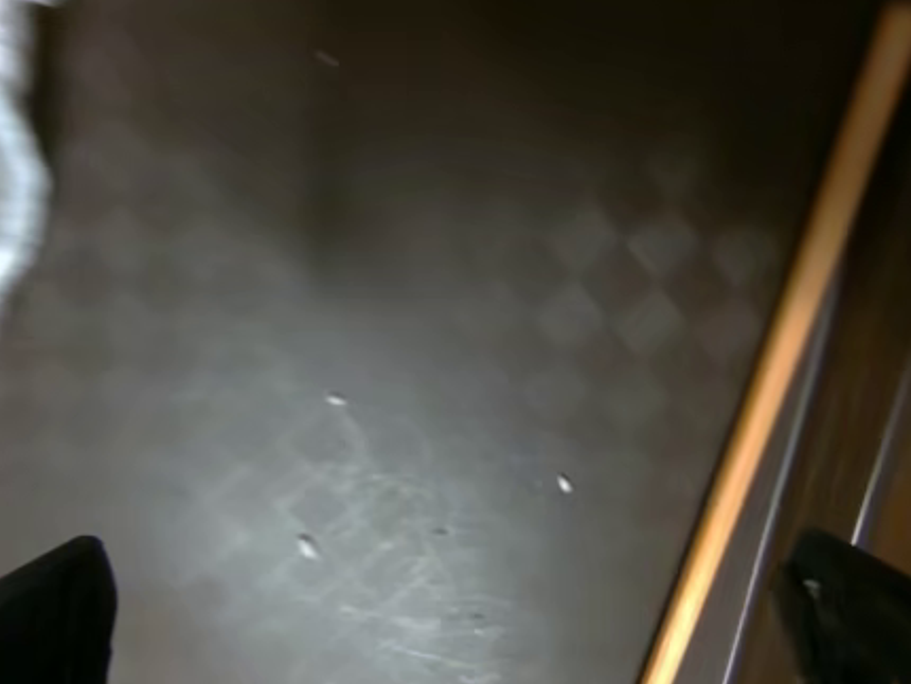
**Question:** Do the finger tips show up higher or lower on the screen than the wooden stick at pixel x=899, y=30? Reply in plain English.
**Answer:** The finger tips are lower in the image.

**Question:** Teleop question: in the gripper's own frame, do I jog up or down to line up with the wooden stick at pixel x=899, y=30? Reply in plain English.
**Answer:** In the gripper frame, the vertical direction toward the wooden stick at pixel x=899, y=30 is up.

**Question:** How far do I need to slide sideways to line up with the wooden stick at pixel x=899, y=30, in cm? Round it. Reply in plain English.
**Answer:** The TCP must translate sideways to align with the wooden stick at pixel x=899, y=30, by 9 centimetres to the right.

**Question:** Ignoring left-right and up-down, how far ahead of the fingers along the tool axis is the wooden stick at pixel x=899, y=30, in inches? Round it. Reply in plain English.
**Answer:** The approach-axis offset between the TCP and the wooden stick at pixel x=899, y=30 is 3 inches.

